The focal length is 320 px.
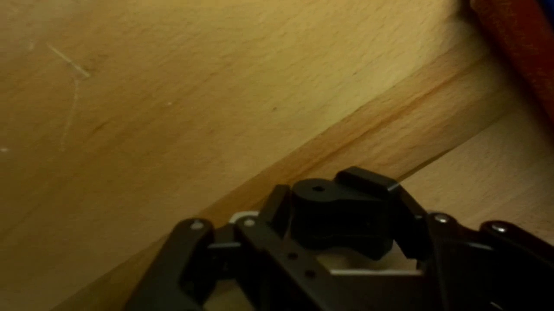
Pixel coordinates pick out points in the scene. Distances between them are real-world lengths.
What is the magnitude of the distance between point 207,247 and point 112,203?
2.69 inches

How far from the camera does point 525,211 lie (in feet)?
0.61

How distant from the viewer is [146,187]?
14.9 centimetres

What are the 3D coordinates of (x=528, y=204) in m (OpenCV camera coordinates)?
(0.146, 0.027, 0.186)

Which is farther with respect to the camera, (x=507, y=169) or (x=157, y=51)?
(x=507, y=169)

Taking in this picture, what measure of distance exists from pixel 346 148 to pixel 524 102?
9.8cm

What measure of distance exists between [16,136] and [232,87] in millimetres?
92

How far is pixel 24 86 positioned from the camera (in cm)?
12.6

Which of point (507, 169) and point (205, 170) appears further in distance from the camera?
point (507, 169)

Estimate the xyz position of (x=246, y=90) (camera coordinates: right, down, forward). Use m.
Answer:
(-0.014, -0.030, 0.141)

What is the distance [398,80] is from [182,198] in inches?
4.63

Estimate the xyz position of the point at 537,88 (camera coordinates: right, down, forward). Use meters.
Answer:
(0.128, -0.034, 0.158)

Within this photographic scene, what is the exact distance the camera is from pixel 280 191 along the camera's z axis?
5.94 inches

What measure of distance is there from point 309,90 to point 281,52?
21mm

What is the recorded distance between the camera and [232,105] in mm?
142

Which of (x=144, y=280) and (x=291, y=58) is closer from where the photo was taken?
(x=144, y=280)

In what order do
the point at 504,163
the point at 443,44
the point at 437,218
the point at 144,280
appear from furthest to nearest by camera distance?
the point at 504,163 → the point at 443,44 → the point at 437,218 → the point at 144,280

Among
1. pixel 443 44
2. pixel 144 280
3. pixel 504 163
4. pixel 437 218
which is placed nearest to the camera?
pixel 144 280

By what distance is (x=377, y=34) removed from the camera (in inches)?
5.57

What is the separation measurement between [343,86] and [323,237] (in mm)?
71

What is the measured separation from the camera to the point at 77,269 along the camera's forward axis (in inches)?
6.19

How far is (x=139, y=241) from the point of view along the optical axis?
0.516 ft

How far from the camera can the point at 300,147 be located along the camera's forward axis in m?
0.15
